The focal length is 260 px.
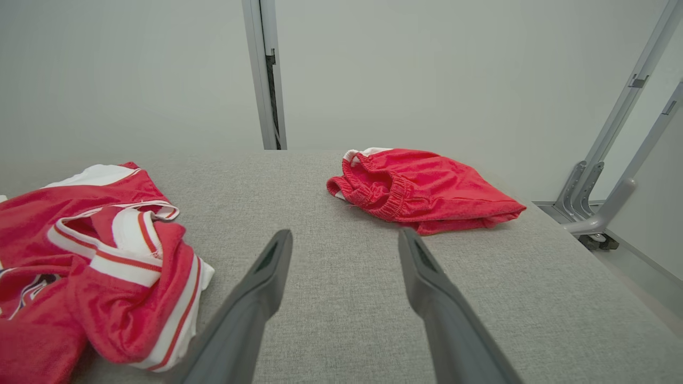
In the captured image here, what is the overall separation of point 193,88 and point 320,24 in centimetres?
28.4

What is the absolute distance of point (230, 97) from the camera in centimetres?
53.8

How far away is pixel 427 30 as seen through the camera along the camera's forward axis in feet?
1.70

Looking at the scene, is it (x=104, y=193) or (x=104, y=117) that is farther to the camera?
(x=104, y=117)

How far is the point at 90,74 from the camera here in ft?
1.59

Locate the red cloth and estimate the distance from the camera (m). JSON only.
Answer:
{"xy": [421, 189], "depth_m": 0.259}

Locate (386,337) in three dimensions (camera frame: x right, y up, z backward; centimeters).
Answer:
(3.2, -10.4, -18.4)

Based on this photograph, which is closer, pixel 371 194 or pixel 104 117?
pixel 371 194

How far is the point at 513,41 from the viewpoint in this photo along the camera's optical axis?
0.55 m

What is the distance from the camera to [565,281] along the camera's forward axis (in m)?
0.24

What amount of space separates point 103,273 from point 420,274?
7.19 inches

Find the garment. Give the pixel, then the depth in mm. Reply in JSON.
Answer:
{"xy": [91, 267], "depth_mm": 153}

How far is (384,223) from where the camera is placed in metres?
0.28

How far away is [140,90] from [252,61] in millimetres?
236

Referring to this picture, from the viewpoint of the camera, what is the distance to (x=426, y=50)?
21.21 inches

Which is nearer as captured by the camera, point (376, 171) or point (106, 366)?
point (106, 366)

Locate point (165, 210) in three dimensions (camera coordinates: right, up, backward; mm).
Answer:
(-168, -19, -248)

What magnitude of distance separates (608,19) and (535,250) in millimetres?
666

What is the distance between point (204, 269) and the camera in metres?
0.20
